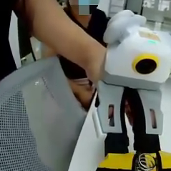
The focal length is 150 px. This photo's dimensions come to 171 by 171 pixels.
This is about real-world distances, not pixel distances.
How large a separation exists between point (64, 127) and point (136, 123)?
0.596 ft

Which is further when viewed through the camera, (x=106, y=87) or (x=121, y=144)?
(x=106, y=87)

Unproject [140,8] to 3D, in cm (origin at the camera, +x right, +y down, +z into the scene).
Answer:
(189.2, -300.2, 500.9)

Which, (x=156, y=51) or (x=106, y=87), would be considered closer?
(x=156, y=51)

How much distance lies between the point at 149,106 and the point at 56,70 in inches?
8.70

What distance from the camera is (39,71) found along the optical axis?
11.31 inches

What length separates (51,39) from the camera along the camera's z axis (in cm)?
28.7

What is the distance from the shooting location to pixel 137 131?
164 millimetres

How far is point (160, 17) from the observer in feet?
15.39

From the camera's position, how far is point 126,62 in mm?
147

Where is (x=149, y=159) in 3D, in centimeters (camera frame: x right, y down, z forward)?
(6.0, 7.7, 13.2)

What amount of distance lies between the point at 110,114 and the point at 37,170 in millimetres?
172

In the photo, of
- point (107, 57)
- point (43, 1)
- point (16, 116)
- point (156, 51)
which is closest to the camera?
point (156, 51)

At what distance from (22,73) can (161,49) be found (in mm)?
225

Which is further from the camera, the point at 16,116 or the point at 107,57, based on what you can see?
the point at 16,116

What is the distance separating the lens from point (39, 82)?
28.3 centimetres

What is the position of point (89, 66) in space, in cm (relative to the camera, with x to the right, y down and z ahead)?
(0.5, -3.0, 24.6)

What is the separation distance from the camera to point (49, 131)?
0.905 feet

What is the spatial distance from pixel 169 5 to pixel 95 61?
580.4cm

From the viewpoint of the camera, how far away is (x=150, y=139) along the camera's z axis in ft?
0.49

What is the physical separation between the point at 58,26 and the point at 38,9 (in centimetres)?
7.0

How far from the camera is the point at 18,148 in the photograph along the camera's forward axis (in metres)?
0.21

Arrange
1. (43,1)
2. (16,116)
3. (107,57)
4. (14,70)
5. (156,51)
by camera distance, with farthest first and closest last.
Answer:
(43,1) > (14,70) > (16,116) > (107,57) > (156,51)
